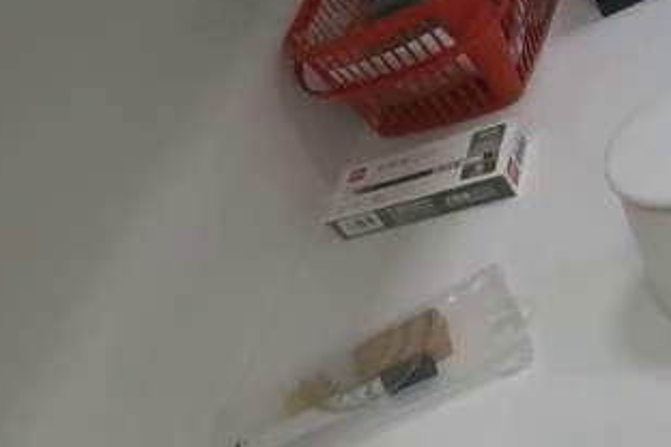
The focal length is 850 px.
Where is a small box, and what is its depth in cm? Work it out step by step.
Location: (465, 168)
Edge pixels: (332, 205), (524, 154)
Size in the image = √((524 - 332)² + (205 - 154)²) = 199 px
True size ≈ 14.8 cm
Depth = focal length · true size / size in the image = 850 · 14.8 / 199 = 63.2 cm
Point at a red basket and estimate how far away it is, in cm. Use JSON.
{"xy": [452, 59], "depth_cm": 60.0}
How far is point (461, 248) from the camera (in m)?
0.57
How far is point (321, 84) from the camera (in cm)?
66.2
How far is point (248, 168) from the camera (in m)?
0.65
